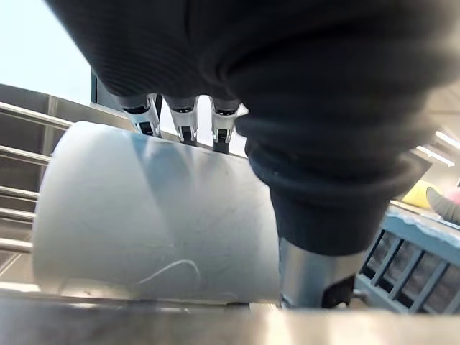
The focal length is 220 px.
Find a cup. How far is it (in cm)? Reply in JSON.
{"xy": [144, 215], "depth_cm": 9.6}
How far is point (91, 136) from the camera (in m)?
0.096
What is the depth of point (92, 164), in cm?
9.0
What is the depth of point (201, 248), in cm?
10.2
